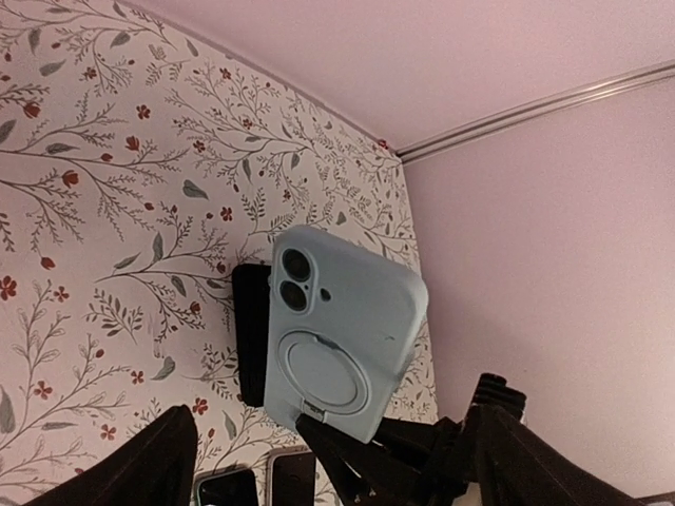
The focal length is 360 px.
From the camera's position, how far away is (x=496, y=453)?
0.078 meters

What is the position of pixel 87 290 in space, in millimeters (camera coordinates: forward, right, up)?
(240, -197, -34)

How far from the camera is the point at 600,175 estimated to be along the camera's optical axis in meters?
0.580

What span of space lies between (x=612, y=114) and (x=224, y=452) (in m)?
0.883

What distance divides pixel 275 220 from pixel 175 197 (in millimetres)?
139

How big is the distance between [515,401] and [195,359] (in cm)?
27.3

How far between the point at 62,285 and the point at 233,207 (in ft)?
0.673

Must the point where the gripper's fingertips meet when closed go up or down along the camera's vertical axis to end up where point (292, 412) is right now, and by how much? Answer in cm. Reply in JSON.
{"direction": "down", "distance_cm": 4.9}

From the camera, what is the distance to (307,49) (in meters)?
0.473

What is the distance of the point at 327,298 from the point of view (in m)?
0.158

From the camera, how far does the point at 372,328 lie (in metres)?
0.150

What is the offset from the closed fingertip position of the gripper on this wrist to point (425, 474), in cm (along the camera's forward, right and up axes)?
(7.3, 5.0, -7.3)

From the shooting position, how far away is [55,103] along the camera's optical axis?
0.234 m

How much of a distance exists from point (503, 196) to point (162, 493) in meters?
0.773

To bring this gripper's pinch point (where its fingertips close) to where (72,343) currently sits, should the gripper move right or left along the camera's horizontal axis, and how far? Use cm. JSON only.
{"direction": "left", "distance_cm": 20.2}

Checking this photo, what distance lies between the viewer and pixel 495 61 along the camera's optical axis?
525 mm

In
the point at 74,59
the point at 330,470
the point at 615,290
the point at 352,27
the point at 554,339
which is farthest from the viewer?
the point at 554,339

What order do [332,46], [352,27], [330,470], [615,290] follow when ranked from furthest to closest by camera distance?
[615,290]
[332,46]
[352,27]
[330,470]

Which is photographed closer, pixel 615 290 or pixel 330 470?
pixel 330 470

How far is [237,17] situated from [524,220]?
2.100 ft

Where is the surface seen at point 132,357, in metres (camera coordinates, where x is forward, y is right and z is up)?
(0.258, -0.168, -0.091)

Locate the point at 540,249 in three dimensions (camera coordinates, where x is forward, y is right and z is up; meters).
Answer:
(0.649, 0.418, -0.002)

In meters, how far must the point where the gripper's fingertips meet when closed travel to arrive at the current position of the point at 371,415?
0.087

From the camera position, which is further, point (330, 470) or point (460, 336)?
point (460, 336)

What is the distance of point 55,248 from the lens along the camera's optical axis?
224mm

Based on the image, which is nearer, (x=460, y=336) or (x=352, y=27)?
(x=352, y=27)

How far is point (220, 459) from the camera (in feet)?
0.968
